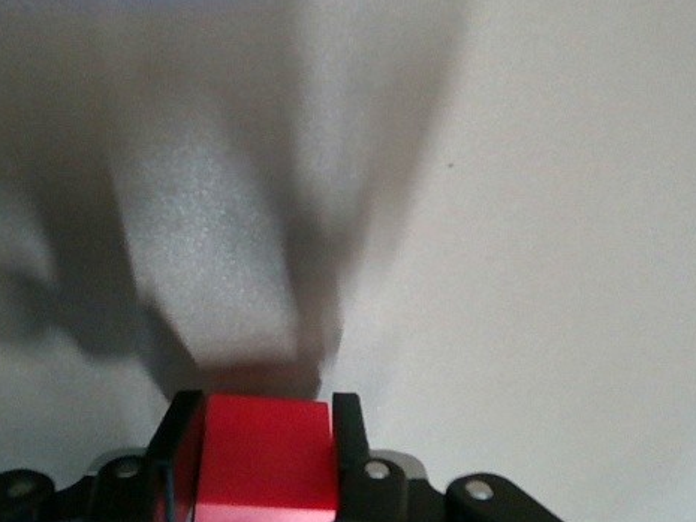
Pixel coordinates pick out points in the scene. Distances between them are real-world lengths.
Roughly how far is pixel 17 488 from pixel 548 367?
0.153 metres

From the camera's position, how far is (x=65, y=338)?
5.32 inches

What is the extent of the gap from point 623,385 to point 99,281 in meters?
0.177

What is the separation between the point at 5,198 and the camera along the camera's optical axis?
0.108 meters

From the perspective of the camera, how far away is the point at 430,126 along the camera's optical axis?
12.2 cm

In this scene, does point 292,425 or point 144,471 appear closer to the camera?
point 144,471

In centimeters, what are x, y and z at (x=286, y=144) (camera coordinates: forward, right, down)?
(11.6, -1.3, -2.4)

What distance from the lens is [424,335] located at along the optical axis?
167 mm

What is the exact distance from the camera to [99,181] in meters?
0.111

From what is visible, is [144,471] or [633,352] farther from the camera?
[633,352]

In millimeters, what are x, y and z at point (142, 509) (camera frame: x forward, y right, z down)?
(102, -37, 44)

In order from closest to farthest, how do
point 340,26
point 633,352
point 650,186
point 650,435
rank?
point 340,26
point 650,186
point 633,352
point 650,435

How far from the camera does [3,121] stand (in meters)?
0.098

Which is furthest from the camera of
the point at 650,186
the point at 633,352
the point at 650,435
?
the point at 650,435

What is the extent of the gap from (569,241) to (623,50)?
5.2 cm

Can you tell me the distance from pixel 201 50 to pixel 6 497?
0.293ft

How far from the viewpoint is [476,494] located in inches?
4.42

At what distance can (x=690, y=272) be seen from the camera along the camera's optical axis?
0.176 meters

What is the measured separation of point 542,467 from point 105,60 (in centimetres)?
21.8

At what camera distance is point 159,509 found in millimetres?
112

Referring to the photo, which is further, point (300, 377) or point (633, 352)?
point (633, 352)

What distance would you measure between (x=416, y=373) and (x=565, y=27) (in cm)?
10.4

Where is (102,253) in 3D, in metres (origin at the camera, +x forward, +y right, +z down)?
(0.122, -0.053, -0.002)
